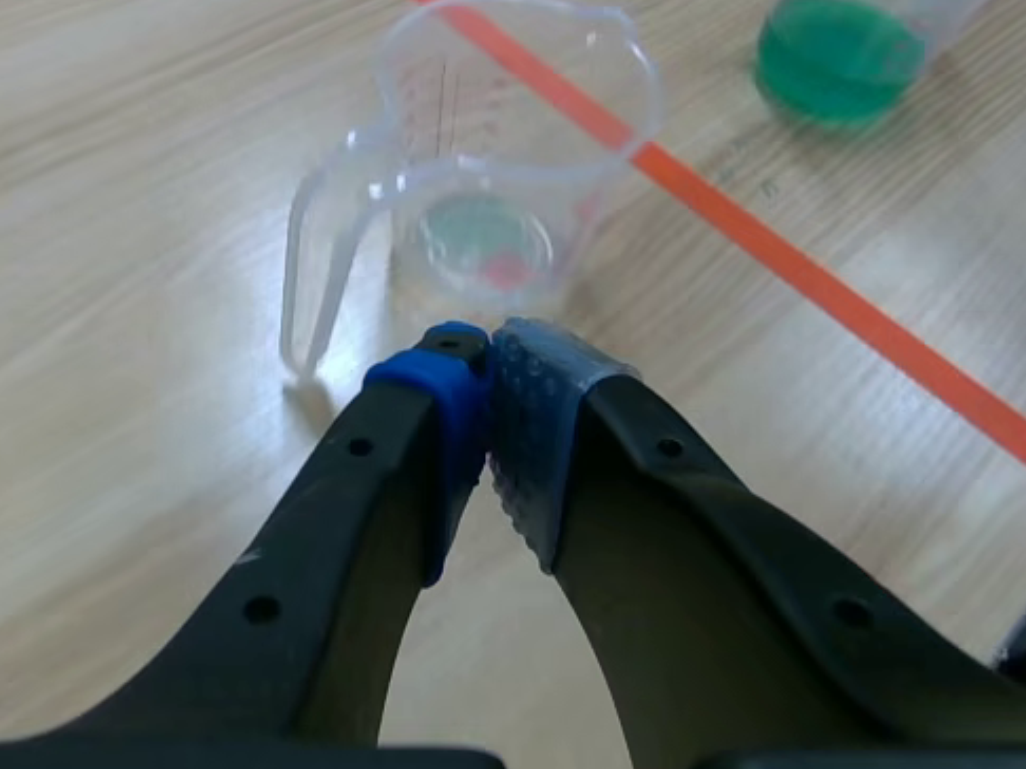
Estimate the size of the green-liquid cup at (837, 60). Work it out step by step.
Actual size ~ 7.1 cm
Endpoints: (762, 30), (907, 88)
Apparent size = sqrt((907 - 762)**2 + (88 - 30)**2) = 156 px
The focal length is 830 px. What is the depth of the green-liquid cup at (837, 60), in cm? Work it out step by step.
Distance from the camera = focal length * actual size / apparent size = 830 * 7.1 / 156 = 37.8 cm
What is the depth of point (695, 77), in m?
0.41
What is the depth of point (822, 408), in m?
0.30
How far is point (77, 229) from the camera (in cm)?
32.3
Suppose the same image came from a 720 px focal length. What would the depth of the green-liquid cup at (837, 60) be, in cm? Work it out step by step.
Distance from the camera = focal length * actual size / apparent size = 720 * 7.1 / 156 = 32.8 cm
